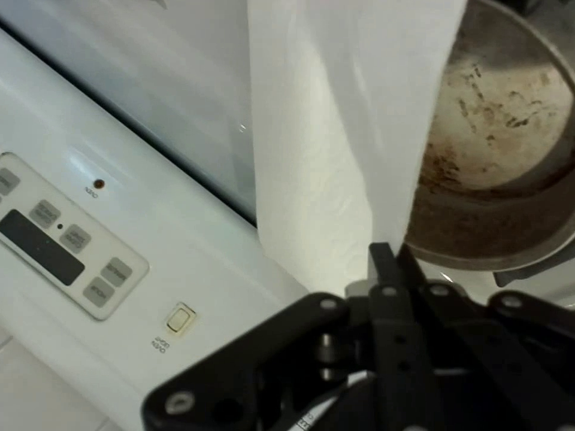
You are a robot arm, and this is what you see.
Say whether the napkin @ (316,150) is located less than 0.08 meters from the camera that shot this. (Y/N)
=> N.
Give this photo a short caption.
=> Gripper and white sheet over a stove
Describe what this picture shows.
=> A black gripper is at a white sheet of paper or cloth beside a stained metal pan, with a white appliance control panel on the left.
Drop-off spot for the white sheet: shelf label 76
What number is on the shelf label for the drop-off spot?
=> 76
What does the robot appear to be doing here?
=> Handling a white sheet near a pot
